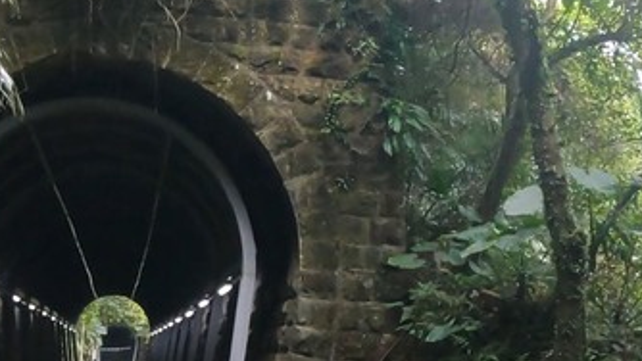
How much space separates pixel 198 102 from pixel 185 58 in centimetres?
94

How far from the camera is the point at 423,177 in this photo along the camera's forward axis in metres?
12.7

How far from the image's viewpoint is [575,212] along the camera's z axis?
381 inches

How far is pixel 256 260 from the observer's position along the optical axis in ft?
47.0

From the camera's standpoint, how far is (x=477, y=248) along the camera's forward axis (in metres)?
9.96

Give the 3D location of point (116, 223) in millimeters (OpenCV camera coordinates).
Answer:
(-4451, 943, 23885)

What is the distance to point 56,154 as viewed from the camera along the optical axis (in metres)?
16.5

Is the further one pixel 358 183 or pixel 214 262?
pixel 214 262

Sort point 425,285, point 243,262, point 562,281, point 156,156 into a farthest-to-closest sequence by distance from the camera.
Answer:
point 156,156 → point 243,262 → point 425,285 → point 562,281

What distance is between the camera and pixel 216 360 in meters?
18.4

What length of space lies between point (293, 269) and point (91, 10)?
11.7 feet

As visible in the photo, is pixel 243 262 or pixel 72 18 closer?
pixel 72 18

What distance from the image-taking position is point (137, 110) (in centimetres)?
1334

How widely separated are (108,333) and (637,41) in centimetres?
7061

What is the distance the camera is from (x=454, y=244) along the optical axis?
11821 millimetres

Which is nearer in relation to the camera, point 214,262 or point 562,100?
point 562,100

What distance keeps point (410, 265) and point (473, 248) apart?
1957 millimetres

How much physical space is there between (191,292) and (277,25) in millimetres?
14228

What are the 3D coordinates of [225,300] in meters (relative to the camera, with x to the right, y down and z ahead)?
(-1.56, 1.97, 18.00)

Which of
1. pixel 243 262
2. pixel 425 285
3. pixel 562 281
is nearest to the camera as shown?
pixel 562 281

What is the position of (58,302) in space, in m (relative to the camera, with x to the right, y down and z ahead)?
(-8.11, 3.77, 33.76)

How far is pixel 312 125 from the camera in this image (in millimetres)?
12204

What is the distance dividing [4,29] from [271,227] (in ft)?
14.6
